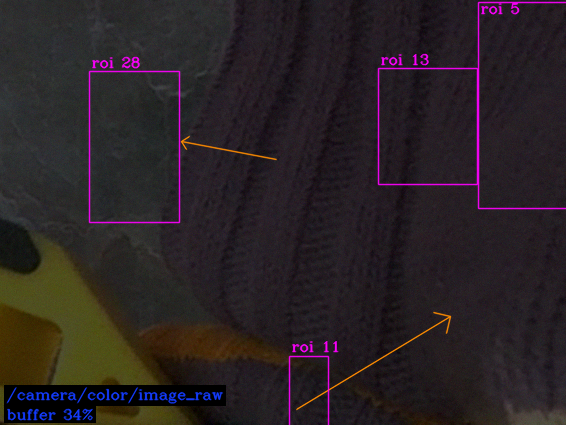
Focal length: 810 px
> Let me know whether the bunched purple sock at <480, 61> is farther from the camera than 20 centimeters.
no
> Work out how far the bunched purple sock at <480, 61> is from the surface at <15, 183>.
13.7 centimeters
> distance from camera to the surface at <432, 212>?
9.5 centimeters
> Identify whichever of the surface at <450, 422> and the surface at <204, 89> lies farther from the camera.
the surface at <204, 89>
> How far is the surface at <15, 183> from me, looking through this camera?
19.9 centimeters
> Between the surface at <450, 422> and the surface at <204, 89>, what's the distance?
7.6 centimeters
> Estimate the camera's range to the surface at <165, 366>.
12.3 centimeters
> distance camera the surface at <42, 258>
10.9 centimeters
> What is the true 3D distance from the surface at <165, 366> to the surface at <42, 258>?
2.7 centimeters
